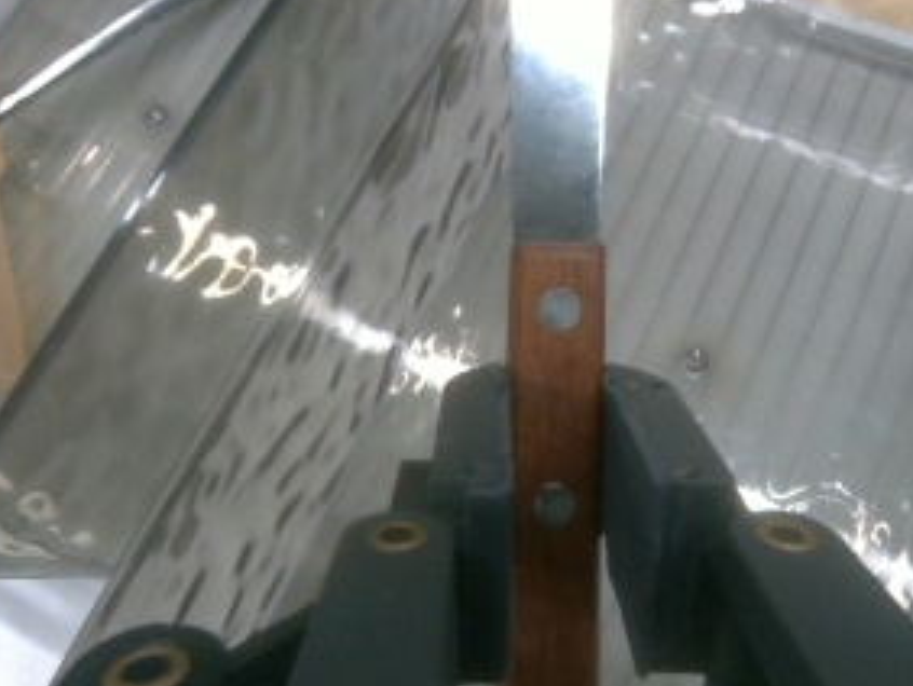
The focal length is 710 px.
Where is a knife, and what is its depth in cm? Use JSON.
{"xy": [561, 108], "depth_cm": 8.6}
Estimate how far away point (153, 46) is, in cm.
23.6
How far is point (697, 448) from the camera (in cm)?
7.5
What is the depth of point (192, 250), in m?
0.153
